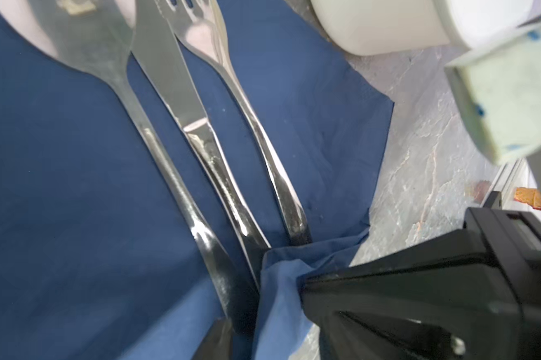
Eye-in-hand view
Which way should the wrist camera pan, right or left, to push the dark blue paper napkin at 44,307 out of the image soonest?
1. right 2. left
1
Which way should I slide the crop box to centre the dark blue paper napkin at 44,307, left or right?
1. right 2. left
2
